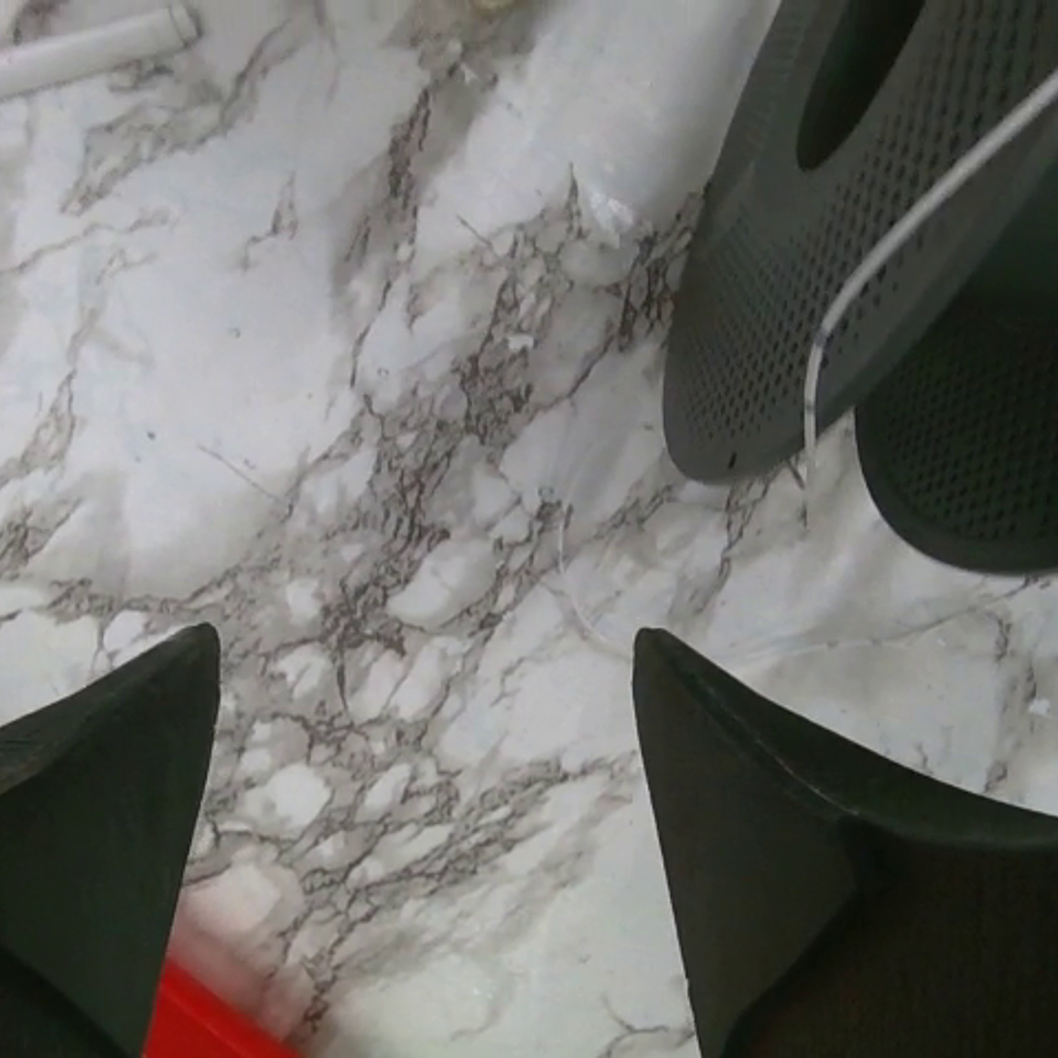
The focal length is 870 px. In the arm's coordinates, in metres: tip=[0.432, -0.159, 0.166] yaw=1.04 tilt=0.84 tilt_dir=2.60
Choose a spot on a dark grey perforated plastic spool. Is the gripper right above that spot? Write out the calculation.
Dark grey perforated plastic spool: pixel (944, 87)
Going straight down, the gripper lands at: (441, 580)
Error right in the image ≈ 0.081 m
Error up in the image ≈ 0.088 m
Image right, in the arm's axes = (cos(yaw), sin(yaw)) = (cos(1.04), sin(1.04)) = (0.506, 0.862)
Image up, in the arm's axes = (-sin(yaw), cos(yaw)) = (-0.862, 0.506)
Move = error right × image right + error up × image up = 0.081 × (0.506, 0.862) + 0.088 × (-0.862, 0.506) = (-0.035, 0.114) m
Target = tip + move = (0.432, -0.159) + (-0.035, 0.114) = (0.397, -0.045) m
Distance to move = √((-0.035)² + 0.114²) = 0.119 m
Lined up (within 0.02 m)? 0.119 ≥ 0.02, so no
